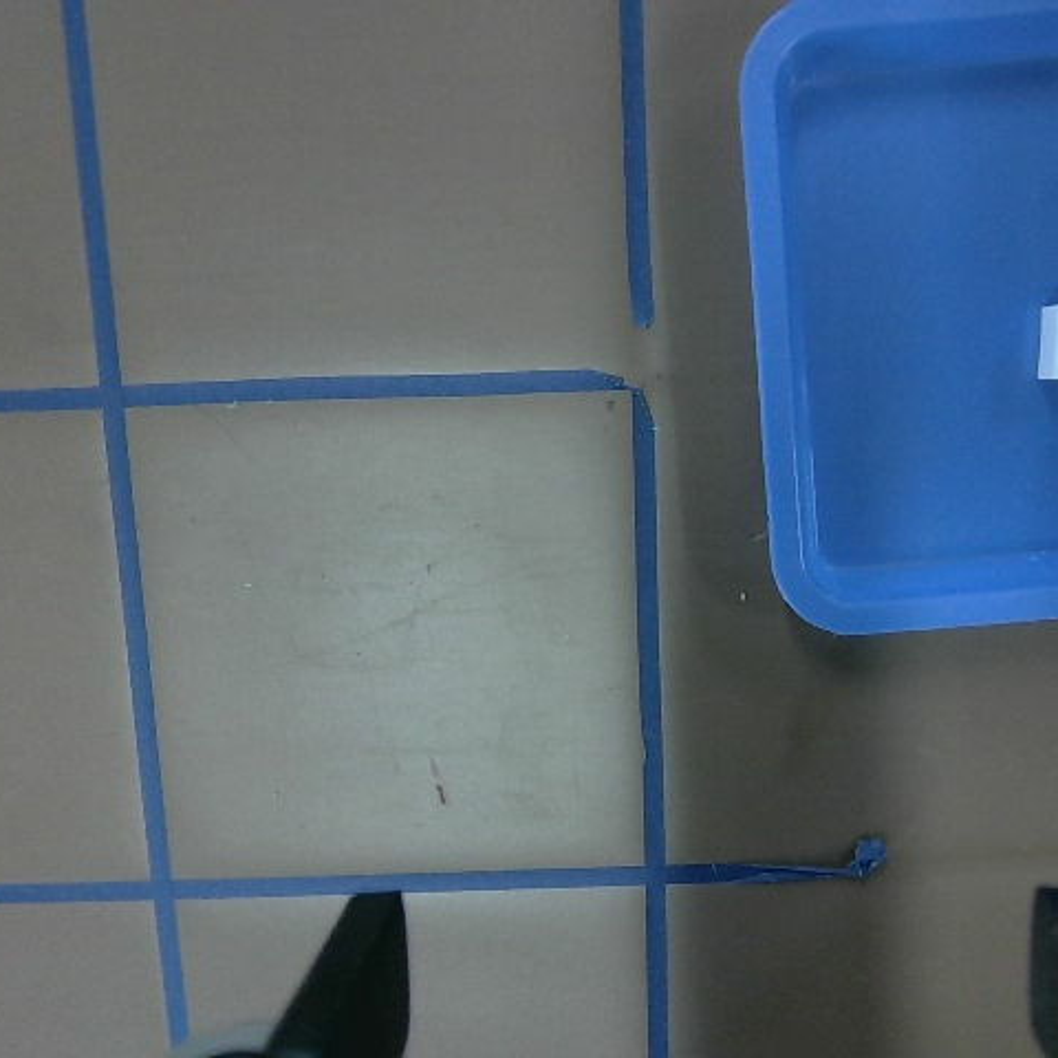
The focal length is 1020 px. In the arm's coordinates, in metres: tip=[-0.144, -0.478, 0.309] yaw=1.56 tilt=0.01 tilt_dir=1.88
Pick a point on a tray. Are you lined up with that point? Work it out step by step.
Tray: at (959, 175)
Where the gripper would land: (668, 582)
Gap right in the image ≈ 0.133 m
Gap up in the image ≈ 0.179 m
Image right, in the arm's axes = (cos(yaw), sin(yaw)) = (cos(1.56), sin(1.56)) = (0.011, 1.000)
Image up, in the arm's axes = (-sin(yaw), cos(yaw)) = (-1.000, 0.011)
Move = gap right × image right + gap up × image up = 0.133 × (0.011, 1.000) + 0.179 × (-1.000, 0.011) = (-0.178, 0.135) m
Target = tip + move = (-0.144, -0.478) + (-0.178, 0.135) = (-0.322, -0.343) m
Length of the move = √((-0.178)² + 0.135²) = 0.223 m
Lined up (within 0.02 m)? 0.223 ≥ 0.02, so no
